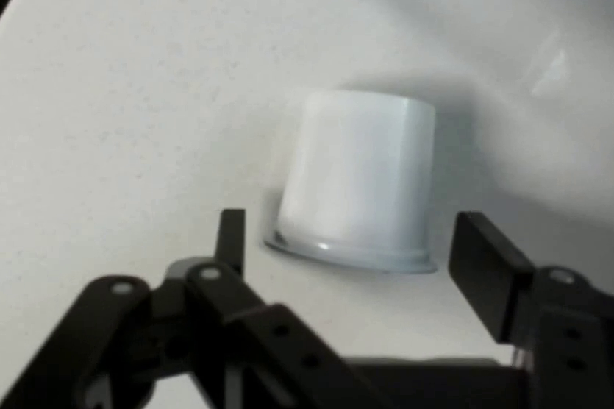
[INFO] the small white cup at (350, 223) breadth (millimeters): 40
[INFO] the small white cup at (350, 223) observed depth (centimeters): 14.7
